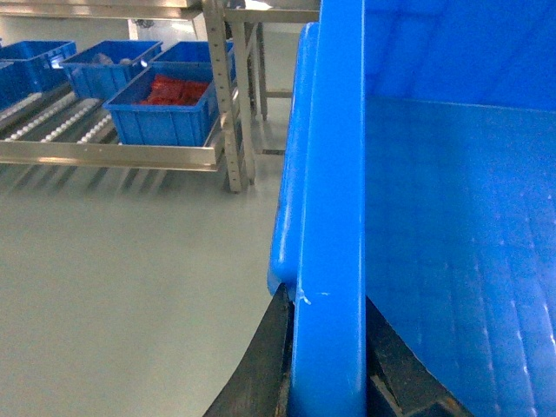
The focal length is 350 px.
- So how far away from us is the point at 310,351 in this picture?
- about 69 millimetres
- So how far away from us is the point at 455,76 in this picture?
- about 283 millimetres
- So how far away from us is the point at 463,158 in this picture?
- about 283 millimetres
- So how far away from us is the point at 424,135 in this picture?
- about 293 millimetres
- So how far away from us is the point at 541,31 in this picture?
- about 236 millimetres
- So how far away from us is the point at 185,59 in this picture?
- about 1873 millimetres
- Estimate the distance between the camera and the point at 360,139.
- about 92 millimetres
